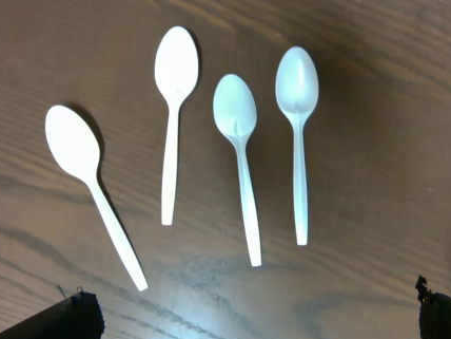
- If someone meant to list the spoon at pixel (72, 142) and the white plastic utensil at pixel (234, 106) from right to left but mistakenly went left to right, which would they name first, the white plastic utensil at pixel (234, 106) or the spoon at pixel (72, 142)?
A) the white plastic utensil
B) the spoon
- B)
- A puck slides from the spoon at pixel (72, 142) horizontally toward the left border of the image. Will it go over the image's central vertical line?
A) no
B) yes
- A)
